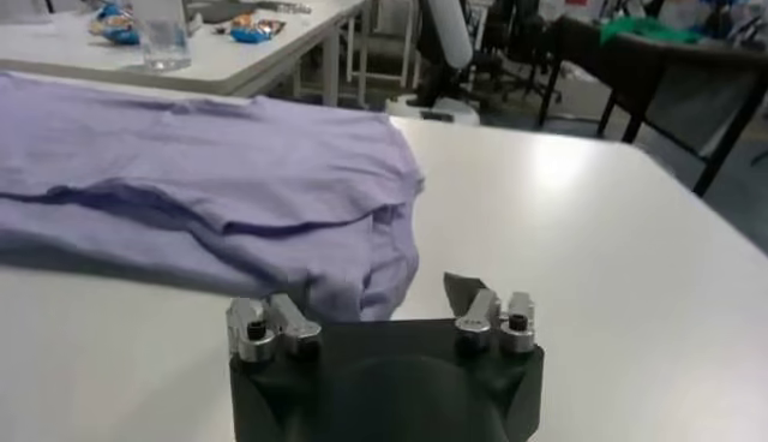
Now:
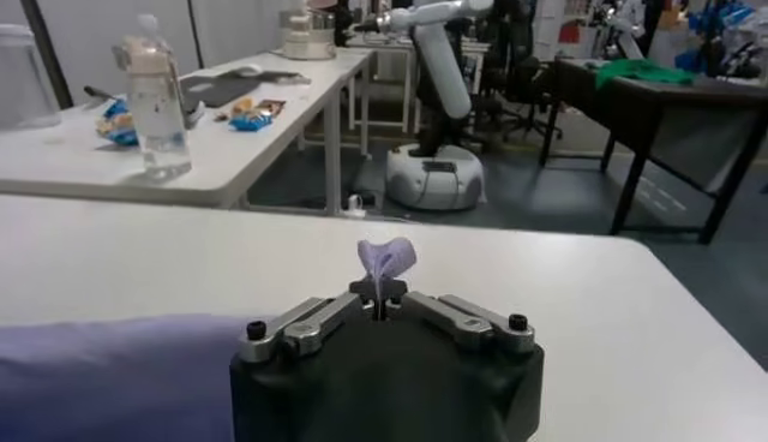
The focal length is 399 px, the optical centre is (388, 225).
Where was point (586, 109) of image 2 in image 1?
[588, 66]
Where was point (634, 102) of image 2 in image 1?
[637, 58]
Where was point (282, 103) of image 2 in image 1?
[282, 24]
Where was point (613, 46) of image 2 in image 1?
[620, 11]
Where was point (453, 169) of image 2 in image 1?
[450, 120]
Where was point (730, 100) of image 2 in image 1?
[733, 59]
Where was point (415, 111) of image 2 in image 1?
[415, 65]
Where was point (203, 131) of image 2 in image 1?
[201, 40]
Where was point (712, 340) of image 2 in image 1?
[696, 213]
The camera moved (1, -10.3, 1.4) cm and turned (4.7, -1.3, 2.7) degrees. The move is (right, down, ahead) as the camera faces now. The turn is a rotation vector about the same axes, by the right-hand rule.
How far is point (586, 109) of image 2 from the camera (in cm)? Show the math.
Match in image 1: (588, 66)
Lens distortion: small
Without the rotation = (588, 66) rotated by (-4.7, 1.3, -2.7) degrees = (586, 92)
Disparity in y = 92 − 109 = -17 px
Pixels from centre = 92 − 225 = -133 px
Depth = (focal length × move down − pixels from centre × move ahead) ÷ disparity = (399 × (-10.3) − (-133) × 1.4) ÷ (-17) = (-4109.7 − (-186.2)) ÷ (-17) = -3923.5 ÷ (-17) = 230.8 cm
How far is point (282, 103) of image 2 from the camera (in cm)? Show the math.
Match in image 1: (282, 24)
Lens distortion: small
Without the rotation = (282, 24) rotated by (-4.7, 1.3, -2.7) degrees = (287, 69)
Disparity in y = 69 − 103 = -34 px
Pixels from centre = 69 − 225 = -156 px
Depth = (focal length × move down − pixels from centre × move ahead) ÷ disparity = (399 × (-10.3) − (-156) × 1.4) ÷ (-34) = (-4109.7 − (-218.4)) ÷ (-34) = -3891.3 ÷ (-34) = 114.5 cm
